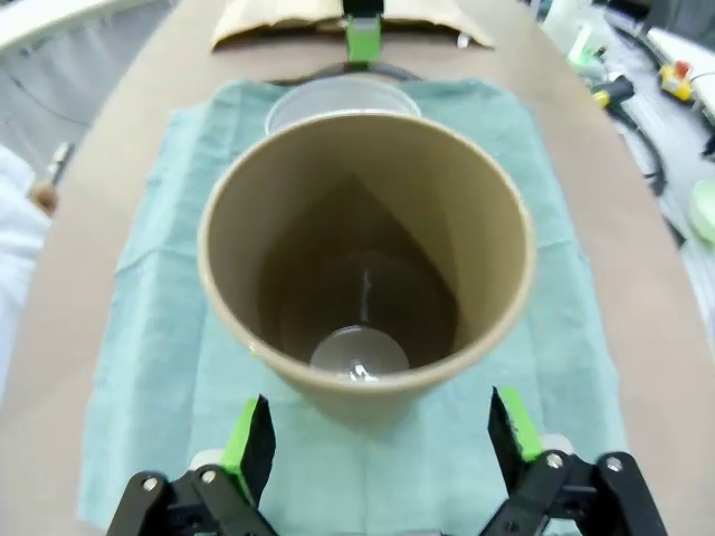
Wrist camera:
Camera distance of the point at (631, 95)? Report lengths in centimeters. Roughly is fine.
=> About 62 cm.
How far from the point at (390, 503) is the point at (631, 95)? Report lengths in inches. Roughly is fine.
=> About 32 in.
